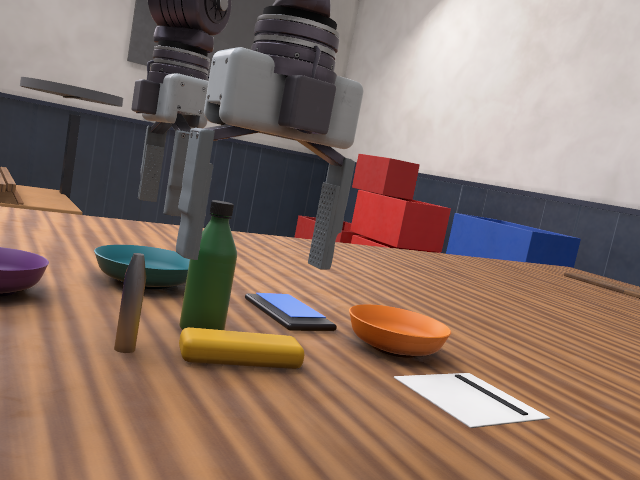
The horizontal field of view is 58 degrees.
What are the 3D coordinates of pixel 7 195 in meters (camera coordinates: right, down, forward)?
(-1.919, -0.273, 3.572)

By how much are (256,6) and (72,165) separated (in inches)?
122.87

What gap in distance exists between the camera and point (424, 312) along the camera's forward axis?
1.180 meters

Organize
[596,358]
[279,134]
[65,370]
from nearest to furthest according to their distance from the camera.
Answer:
[279,134] < [65,370] < [596,358]

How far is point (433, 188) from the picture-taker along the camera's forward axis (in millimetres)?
5528

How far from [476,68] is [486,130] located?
2.010 feet

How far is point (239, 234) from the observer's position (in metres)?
1.768

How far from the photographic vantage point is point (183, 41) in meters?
0.642

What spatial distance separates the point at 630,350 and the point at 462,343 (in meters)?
0.440

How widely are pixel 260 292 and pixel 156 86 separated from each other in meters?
0.520

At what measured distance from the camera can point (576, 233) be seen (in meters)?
4.220

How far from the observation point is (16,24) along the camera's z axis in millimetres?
5205

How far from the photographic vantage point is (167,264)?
42.06 inches

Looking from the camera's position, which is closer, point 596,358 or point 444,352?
point 444,352

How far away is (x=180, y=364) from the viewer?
2.195 ft

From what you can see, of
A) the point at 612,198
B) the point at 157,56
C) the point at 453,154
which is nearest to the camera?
the point at 157,56

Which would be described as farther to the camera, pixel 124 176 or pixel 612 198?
pixel 124 176

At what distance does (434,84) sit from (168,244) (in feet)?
15.706

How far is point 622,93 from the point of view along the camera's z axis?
4042 mm

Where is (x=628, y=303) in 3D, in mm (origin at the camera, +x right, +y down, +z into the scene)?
(995, 205, 1876)

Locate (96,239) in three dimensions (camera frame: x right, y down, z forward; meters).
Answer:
(-0.494, -0.001, 1.287)

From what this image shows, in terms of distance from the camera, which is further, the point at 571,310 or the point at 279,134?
the point at 571,310

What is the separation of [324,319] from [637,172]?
369.4 centimetres
